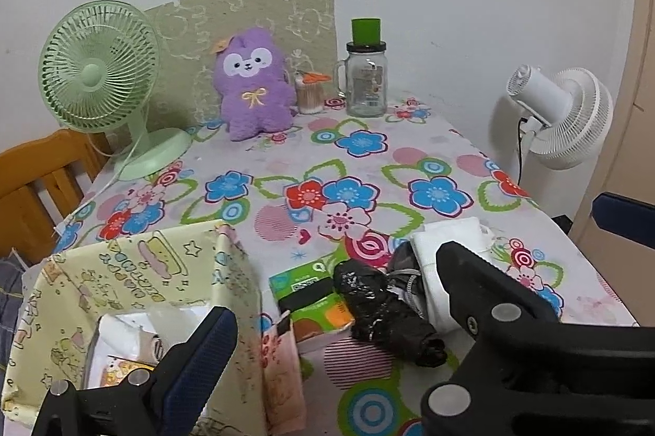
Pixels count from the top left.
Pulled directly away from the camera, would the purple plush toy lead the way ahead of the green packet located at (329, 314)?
Yes

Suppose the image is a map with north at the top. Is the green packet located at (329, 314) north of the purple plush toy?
No

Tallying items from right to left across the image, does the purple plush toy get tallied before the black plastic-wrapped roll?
No

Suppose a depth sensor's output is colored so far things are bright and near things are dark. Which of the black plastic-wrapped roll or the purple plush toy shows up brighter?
The purple plush toy

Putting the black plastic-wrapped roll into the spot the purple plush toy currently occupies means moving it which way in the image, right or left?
Left

